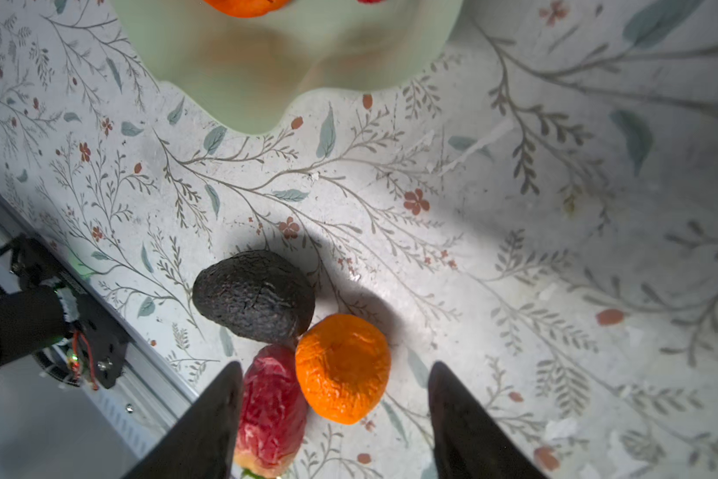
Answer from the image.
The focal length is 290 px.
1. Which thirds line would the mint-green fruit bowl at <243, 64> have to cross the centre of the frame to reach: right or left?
right
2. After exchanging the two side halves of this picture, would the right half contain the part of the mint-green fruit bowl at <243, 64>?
yes
